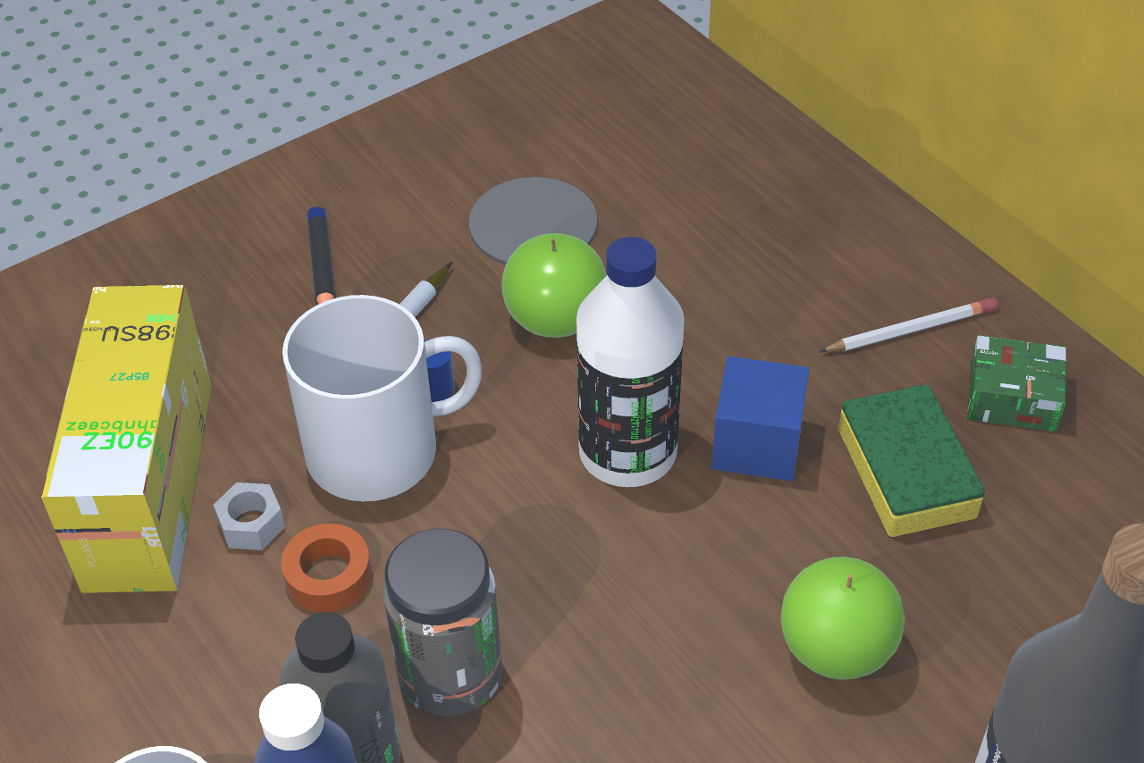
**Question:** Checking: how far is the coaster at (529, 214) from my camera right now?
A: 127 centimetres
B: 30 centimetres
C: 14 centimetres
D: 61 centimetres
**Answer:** A: 127 centimetres

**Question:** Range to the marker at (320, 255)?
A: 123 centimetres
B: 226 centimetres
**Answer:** A: 123 centimetres

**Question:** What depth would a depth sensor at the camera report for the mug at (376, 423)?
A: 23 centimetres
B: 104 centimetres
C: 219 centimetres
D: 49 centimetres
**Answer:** B: 104 centimetres

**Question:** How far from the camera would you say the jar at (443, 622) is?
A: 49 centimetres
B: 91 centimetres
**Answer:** B: 91 centimetres

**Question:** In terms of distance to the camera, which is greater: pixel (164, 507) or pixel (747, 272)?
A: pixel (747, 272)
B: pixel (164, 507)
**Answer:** A: pixel (747, 272)

